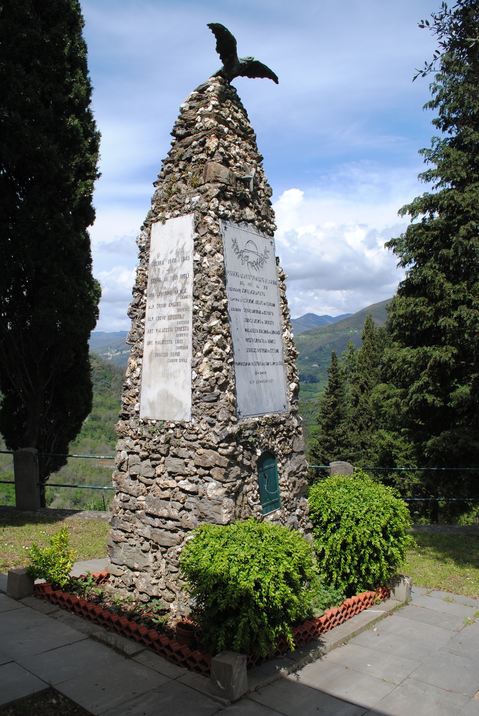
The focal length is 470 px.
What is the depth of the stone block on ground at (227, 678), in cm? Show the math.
Opposite edges: (229, 650), (229, 700)
Physical span ~ 36.3 cm
Span in the image = 700 - 650 = 50 px
Distance = focal length * physical span / span in the image = 470 * 36.3 / 50 = 341.2 cm
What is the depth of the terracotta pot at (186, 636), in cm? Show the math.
Opposite edges: (189, 621), (189, 648)
Physical span ~ 23.9 cm
Span in the image = 648 - 621 = 27 px
Distance = focal length * physical span / span in the image = 470 * 23.9 / 27 = 416.0 cm
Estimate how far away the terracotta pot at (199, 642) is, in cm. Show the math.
Opposite edges: (198, 631), (202, 653)
Physical span ~ 20.1 cm
Span in the image = sqrt((202 - 198)**2 + (653 - 631)**2) = 22 px
Distance = focal length * physical span / span in the image = 470 * 20.1 / 22 = 429.4 cm
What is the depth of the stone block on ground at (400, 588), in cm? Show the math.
Opposite edges: (401, 575), (401, 601)
Physical span ~ 31.5 cm
Span in the image = 601 - 575 = 26 px
Distance = focal length * physical span / span in the image = 470 * 31.5 / 26 = 569.4 cm
